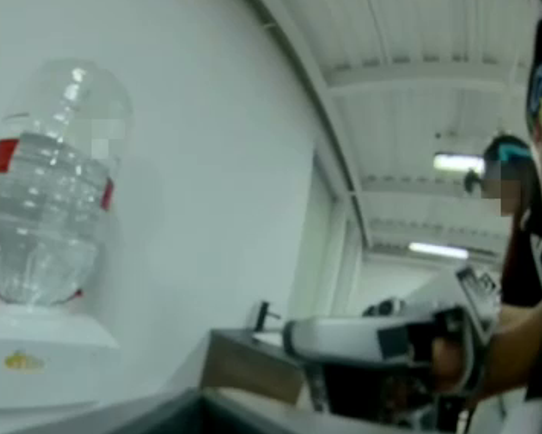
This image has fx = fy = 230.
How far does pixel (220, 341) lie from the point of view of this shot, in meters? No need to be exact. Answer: approximately 0.87 m
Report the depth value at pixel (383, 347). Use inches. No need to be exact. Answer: approximately 6 in
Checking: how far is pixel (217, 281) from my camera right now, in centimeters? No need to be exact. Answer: approximately 95 cm
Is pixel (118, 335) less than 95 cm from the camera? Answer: yes
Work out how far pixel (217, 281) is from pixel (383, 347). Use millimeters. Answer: approximately 880 mm
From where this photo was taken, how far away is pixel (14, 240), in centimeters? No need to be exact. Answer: approximately 20 cm
